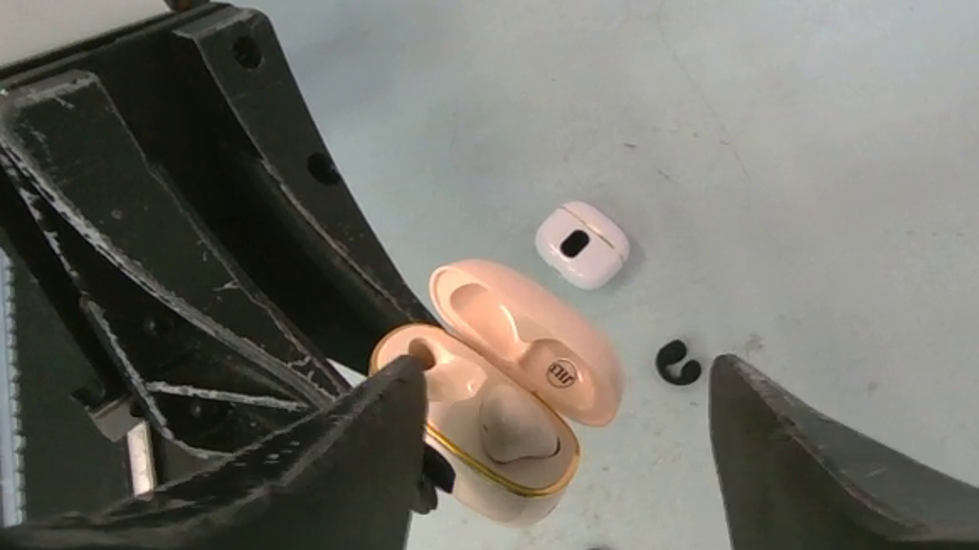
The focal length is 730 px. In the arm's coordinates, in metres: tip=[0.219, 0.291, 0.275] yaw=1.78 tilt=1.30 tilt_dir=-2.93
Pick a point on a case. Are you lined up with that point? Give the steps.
Case: at (497, 451)
Spot straight below the gripper: (565, 384)
Offset right in the image ≈ -0.015 m
Offset up in the image ≈ -0.014 m
Image right, in the arm's axes = (cos(yaw), sin(yaw)) = (cos(1.78), sin(1.78)) = (-0.208, 0.978)
Image up, in the arm's axes = (-sin(yaw), cos(yaw)) = (-0.978, -0.208)
Move = offset right × image right + offset up × image up = -0.015 × (-0.208, 0.978) + (-0.014) × (-0.978, -0.208) = (0.017, -0.012) m
Goal = tip + move = (0.219, 0.291) + (0.017, -0.012) = (0.236, 0.279) m
Distance to move = √(0.017² + (-0.012)²) = 0.021 m
Lined up (within 0.02 m)? 0.021 ≥ 0.02, so no
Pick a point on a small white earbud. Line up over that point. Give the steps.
Small white earbud: at (582, 244)
Spot straight below the gripper: (565, 384)
Offset right in the image ≈ 0.005 m
Offset up in the image ≈ 0.151 m
Image right, in the arm's axes = (cos(yaw), sin(yaw)) = (cos(1.78), sin(1.78)) = (-0.208, 0.978)
Image up, in the arm's axes = (-sin(yaw), cos(yaw)) = (-0.978, -0.208)
Move = offset right × image right + offset up × image up = 0.005 × (-0.208, 0.978) + 0.151 × (-0.978, -0.208) = (-0.149, -0.027) m
Goal = tip + move = (0.219, 0.291) + (-0.149, -0.027) = (0.070, 0.264) m
Distance to move = √((-0.149)² + (-0.027)²) = 0.151 m
Lined up to begin with (within 0.02 m)? 0.151 ≥ 0.02, so no
